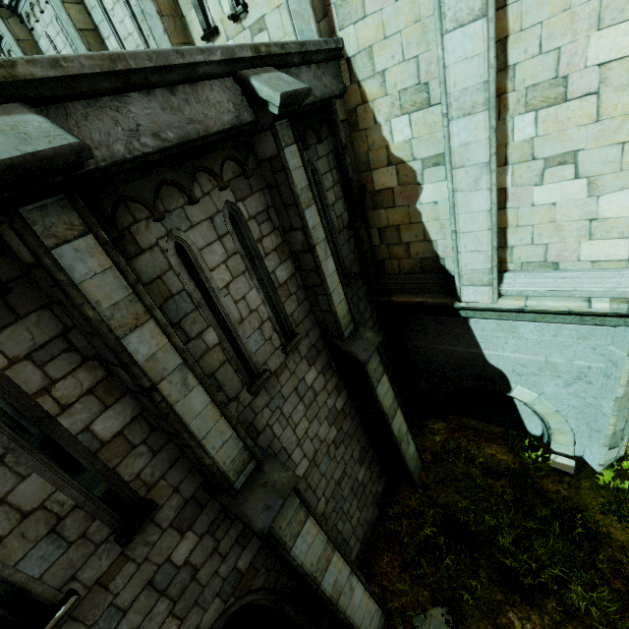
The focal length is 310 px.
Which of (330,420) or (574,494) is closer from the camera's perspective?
(330,420)

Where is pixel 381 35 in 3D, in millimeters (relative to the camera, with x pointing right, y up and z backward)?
(1169, 4838, -5461)

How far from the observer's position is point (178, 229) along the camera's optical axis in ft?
12.6

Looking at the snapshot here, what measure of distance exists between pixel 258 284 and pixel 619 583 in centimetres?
884

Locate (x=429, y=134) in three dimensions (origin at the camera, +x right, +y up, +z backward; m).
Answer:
(2.14, 3.35, -5.84)

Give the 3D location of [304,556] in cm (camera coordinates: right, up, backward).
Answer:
(-16, -375, -486)

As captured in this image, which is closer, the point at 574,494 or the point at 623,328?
the point at 623,328

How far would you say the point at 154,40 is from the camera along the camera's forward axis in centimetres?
721

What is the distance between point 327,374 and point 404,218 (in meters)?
3.80

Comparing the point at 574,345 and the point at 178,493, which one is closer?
the point at 178,493

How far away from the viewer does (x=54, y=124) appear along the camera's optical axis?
2.37m

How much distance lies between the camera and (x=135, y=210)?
11.3ft

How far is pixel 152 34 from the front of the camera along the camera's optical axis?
716 cm

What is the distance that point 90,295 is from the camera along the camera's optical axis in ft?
9.04

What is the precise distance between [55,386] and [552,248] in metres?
7.58

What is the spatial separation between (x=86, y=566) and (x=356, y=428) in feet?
17.5

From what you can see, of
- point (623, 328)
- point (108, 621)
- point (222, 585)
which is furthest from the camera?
point (623, 328)

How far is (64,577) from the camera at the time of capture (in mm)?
3119

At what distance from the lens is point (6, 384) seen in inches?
106

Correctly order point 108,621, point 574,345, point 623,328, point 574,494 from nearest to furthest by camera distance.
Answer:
point 108,621, point 623,328, point 574,345, point 574,494

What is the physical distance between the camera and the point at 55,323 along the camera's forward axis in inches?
116

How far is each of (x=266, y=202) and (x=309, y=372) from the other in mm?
3179

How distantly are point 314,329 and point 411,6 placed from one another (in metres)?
5.61
